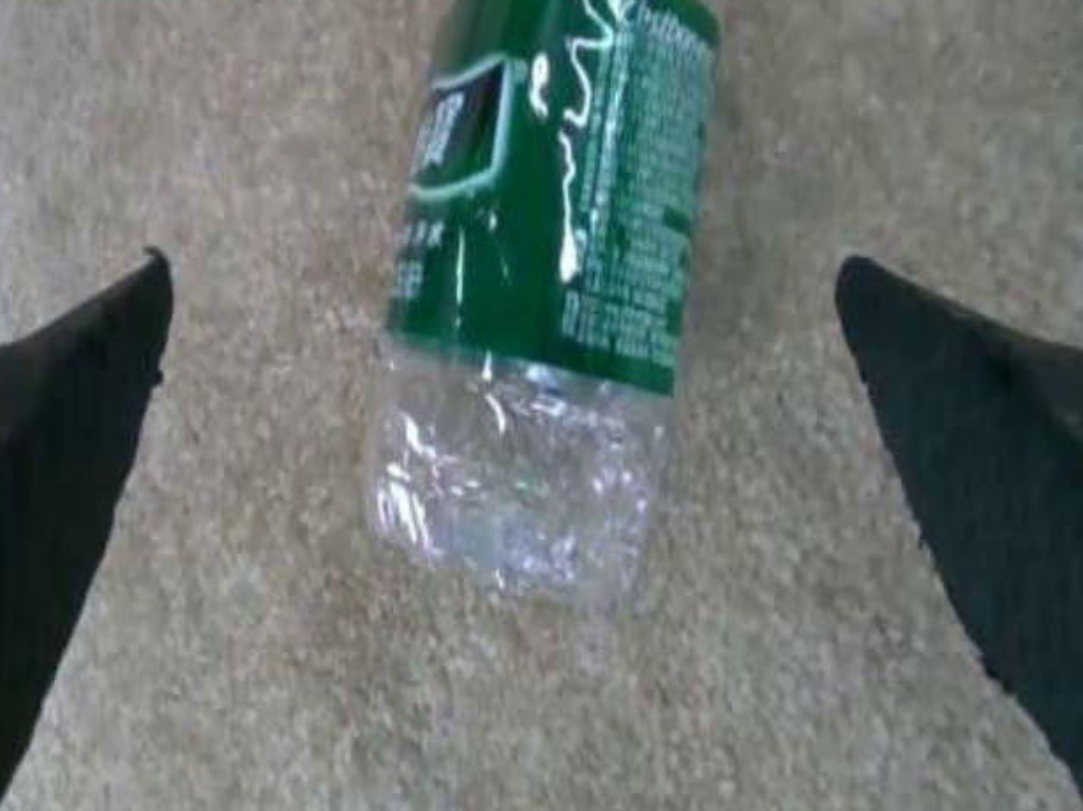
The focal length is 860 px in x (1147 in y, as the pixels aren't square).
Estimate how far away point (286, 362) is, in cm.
24.8
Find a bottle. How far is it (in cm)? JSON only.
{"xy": [526, 355], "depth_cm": 14.9}
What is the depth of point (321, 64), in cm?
25.7
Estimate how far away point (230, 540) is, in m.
0.25
